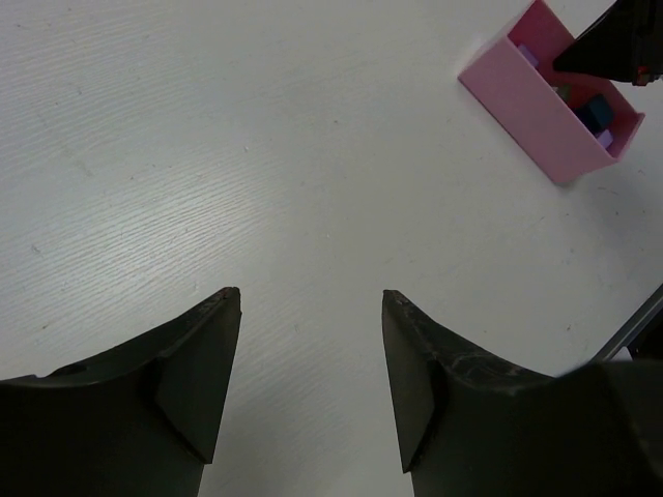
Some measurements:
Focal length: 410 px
the spot at (559, 203)-the spot at (259, 342) closer to camera	the spot at (259, 342)
closer: the spot at (132, 152) or the spot at (188, 436)	the spot at (188, 436)
nearer the camera, the spot at (120, 184) or the spot at (573, 255)	the spot at (120, 184)
